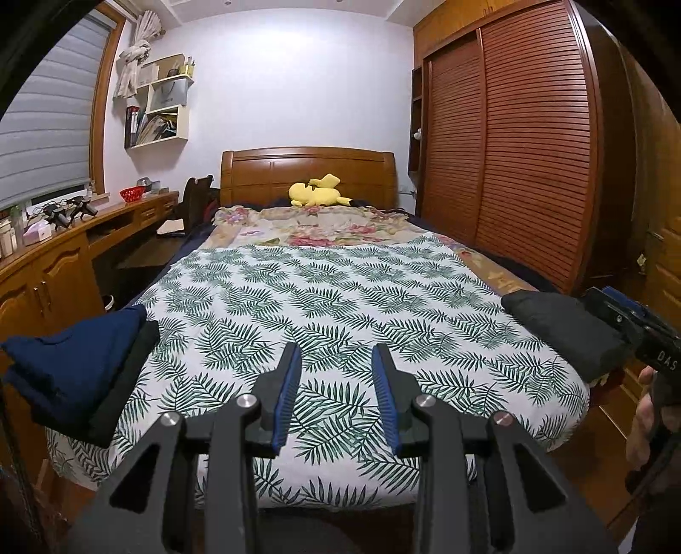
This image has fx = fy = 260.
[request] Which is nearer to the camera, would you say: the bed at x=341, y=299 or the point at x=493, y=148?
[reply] the bed at x=341, y=299
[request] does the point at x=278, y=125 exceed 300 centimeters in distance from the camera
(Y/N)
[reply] N
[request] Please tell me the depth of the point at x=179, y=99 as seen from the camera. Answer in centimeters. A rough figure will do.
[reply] 142 centimeters
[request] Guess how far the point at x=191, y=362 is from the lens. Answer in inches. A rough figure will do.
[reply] 18 inches
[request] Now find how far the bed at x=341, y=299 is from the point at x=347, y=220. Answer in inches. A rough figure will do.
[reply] 42 inches
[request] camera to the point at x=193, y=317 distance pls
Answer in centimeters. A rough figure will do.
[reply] 62 centimeters
